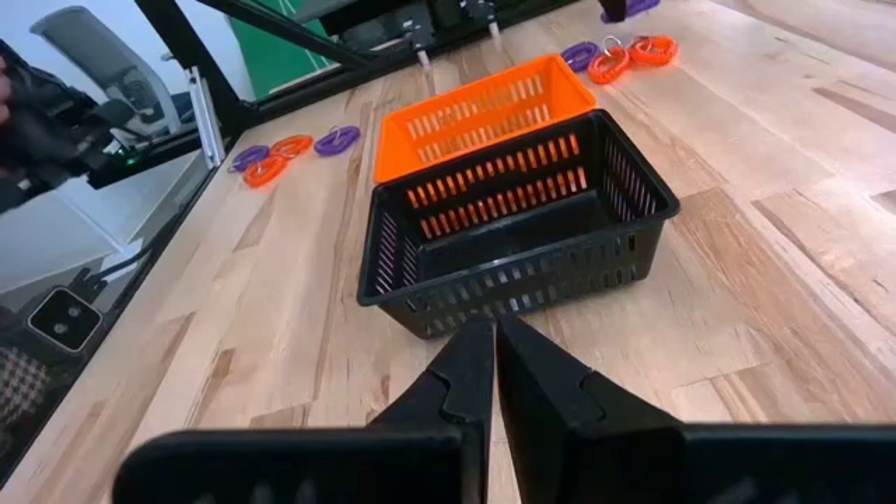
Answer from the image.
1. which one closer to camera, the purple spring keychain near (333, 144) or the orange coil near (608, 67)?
the orange coil
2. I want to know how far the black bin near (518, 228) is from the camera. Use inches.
11.9 in
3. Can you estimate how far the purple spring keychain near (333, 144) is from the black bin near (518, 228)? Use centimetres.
30.7 cm
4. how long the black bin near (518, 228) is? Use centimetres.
15.4 cm
